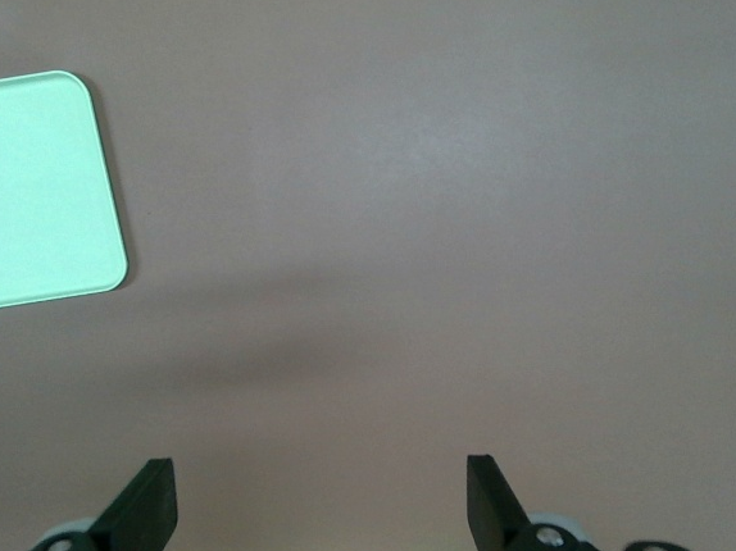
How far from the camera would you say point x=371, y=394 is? 64.0 cm
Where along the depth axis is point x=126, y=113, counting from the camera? 58.5 cm
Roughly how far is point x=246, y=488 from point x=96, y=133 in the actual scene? 49.0 cm
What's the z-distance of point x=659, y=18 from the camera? 58.4 cm
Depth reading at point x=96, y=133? 58.6 cm
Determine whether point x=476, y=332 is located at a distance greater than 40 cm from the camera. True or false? true
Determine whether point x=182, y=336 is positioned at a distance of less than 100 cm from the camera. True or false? true
